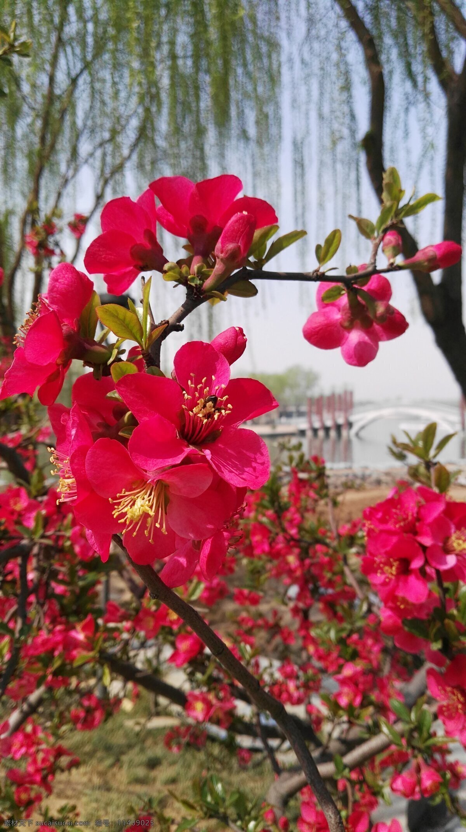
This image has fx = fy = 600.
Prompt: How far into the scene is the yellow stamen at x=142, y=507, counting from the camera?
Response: Roughly 14.0 centimeters from the viewpoint.

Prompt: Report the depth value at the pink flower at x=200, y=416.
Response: About 14.9 centimeters.

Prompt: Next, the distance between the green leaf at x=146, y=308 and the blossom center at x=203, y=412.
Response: 3.0 centimeters

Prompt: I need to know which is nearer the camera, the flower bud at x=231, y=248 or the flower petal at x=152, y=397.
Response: Pretty sure it's the flower petal.

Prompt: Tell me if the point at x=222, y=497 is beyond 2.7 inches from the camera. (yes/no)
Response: yes

